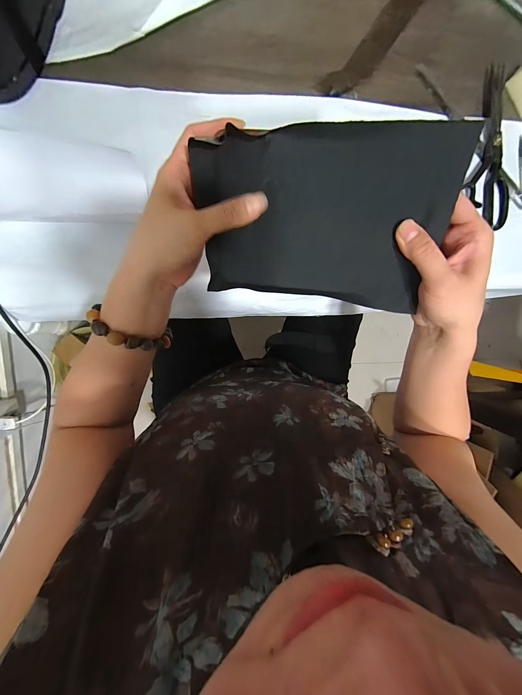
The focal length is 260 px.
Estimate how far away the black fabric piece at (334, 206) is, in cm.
22.8
